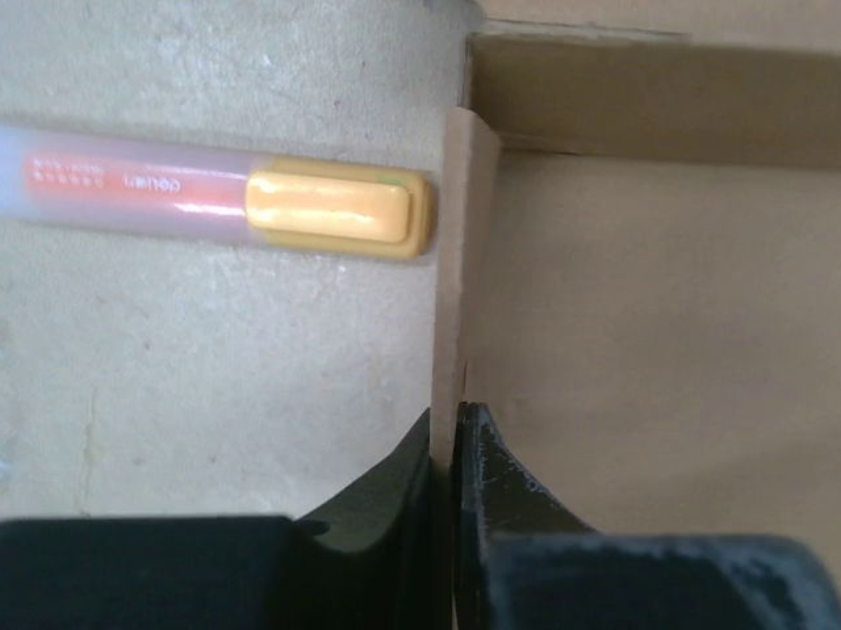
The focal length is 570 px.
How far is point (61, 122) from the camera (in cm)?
15.1
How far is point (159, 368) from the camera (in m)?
0.164
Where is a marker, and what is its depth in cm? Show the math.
Position in the image: (200, 197)
Opposite edges: (189, 238), (199, 145)
Apparent size = √((199 - 189)² + (238 - 145)²) = 94 px
Actual size ≈ 2.4 cm
Depth = focal length × actual size / apparent size = 570 × 2.4 / 94 = 14.6 cm
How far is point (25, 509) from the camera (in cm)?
16.9
